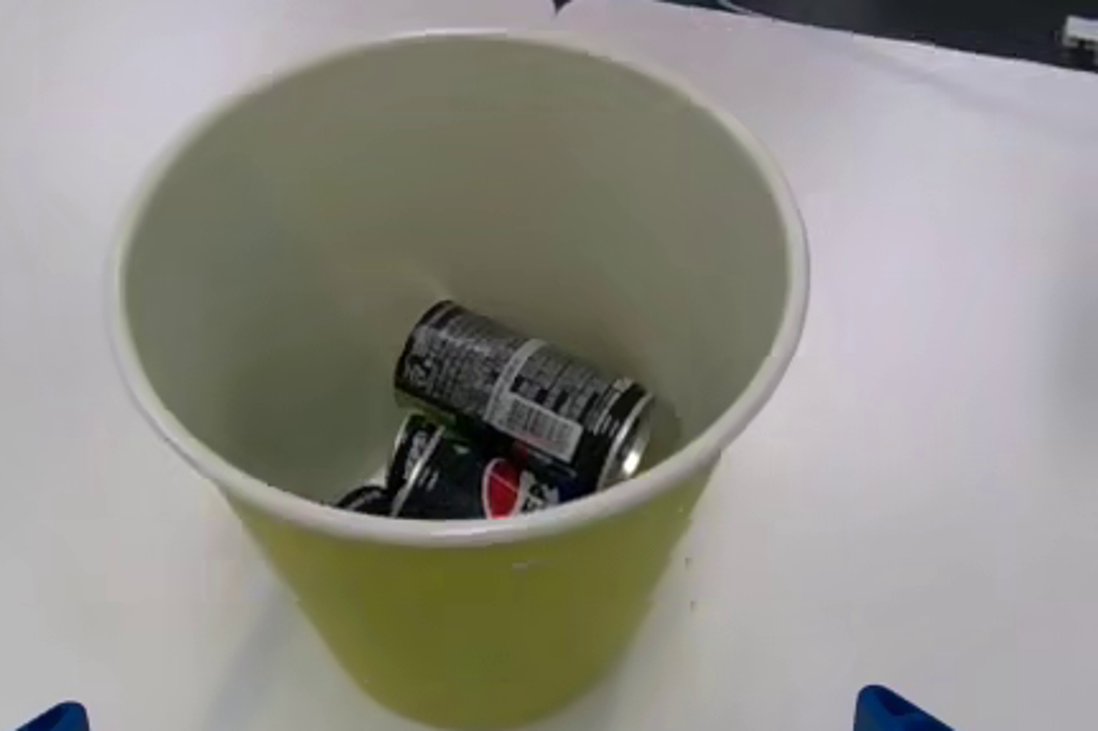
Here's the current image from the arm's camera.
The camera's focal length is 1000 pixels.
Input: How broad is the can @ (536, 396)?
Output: I'd say 4.5 cm.
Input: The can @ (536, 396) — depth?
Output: It's about 39.9 cm away.
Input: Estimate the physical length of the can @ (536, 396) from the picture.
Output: close to 10.9 cm
